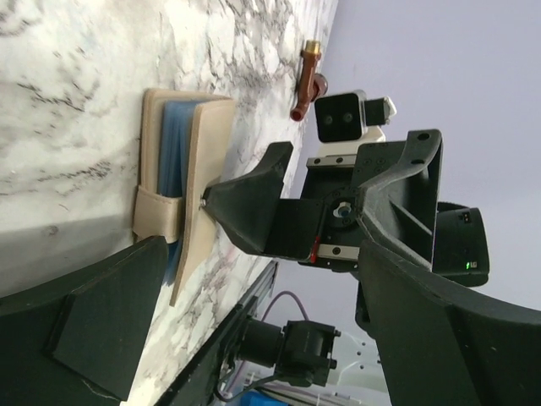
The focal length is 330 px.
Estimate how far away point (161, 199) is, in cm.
14.4
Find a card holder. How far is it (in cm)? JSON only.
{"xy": [183, 156], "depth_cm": 15.3}
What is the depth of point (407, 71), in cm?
72.1
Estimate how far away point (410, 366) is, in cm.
9.2
